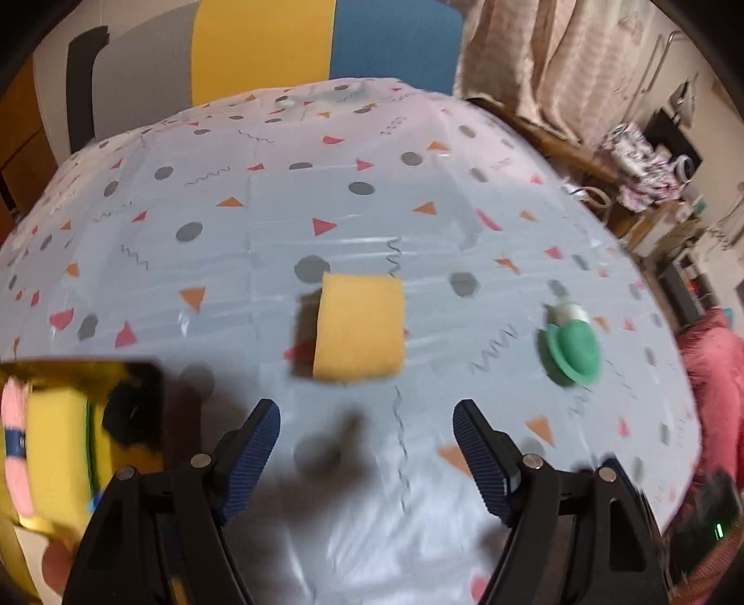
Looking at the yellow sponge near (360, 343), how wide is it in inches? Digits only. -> 2.1
